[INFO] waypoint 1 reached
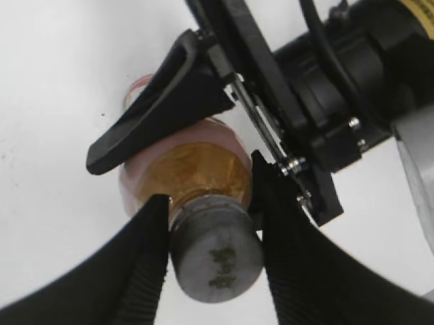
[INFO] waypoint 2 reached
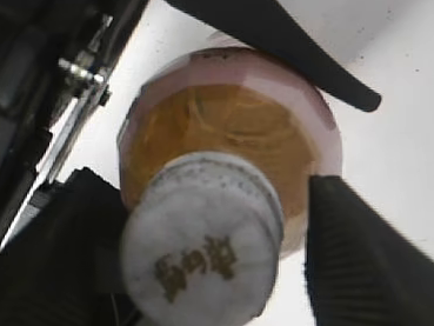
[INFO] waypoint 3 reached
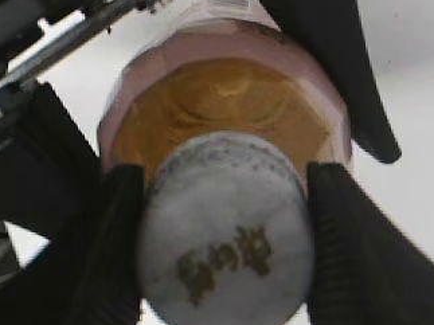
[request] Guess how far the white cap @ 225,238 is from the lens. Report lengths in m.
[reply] 0.101
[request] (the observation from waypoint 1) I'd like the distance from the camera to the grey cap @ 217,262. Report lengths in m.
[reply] 0.104
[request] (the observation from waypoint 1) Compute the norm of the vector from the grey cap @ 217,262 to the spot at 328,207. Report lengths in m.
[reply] 0.109
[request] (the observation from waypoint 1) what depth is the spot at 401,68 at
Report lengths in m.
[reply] 0.121
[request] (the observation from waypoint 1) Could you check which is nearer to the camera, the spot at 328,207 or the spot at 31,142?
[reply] spot at 328,207
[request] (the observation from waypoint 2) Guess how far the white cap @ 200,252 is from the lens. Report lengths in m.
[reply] 0.100
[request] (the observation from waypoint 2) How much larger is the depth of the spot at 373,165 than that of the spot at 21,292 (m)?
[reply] 0.236
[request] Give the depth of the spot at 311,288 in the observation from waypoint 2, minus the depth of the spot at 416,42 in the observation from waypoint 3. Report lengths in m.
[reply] -0.187
